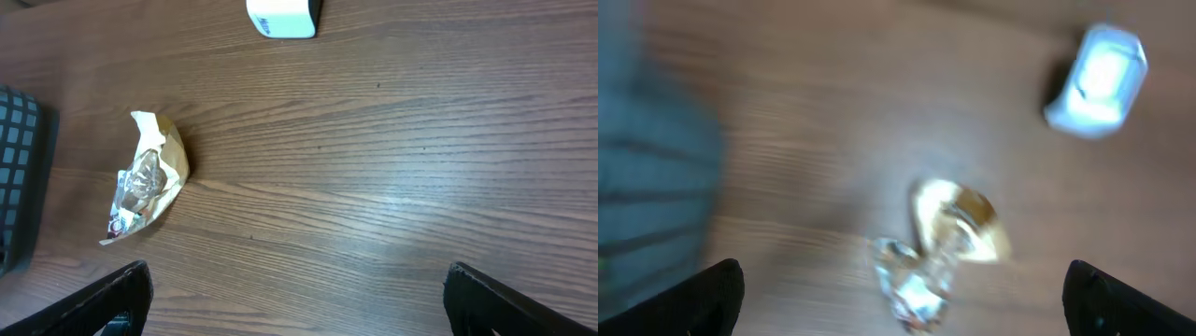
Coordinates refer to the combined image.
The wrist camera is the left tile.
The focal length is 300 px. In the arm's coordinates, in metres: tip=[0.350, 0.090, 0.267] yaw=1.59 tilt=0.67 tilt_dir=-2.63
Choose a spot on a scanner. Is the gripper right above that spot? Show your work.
Scanner: pixel (284, 17)
Spot straight below the gripper: (381, 230)
Offset right in the picture ≈ -0.110 m
Offset up in the picture ≈ 0.274 m
Picture right, in the arm's axes = (cos(yaw), sin(yaw)) = (cos(1.59), sin(1.59)) = (-0.019, 1.000)
Picture up, in the arm's axes = (-sin(yaw), cos(yaw)) = (-1.000, -0.019)
Move = offset right · picture right + offset up · picture up = -0.110 · (-0.019, 1.000) + 0.274 · (-1.000, -0.019) = (-0.272, -0.115) m
Target = tip + move = (0.350, 0.090) + (-0.272, -0.115) = (0.078, -0.025) m
Distance to move = √((-0.272)² + (-0.115)²) = 0.295 m
Lined up (within 0.02 m)? 0.295 ≥ 0.02, so no
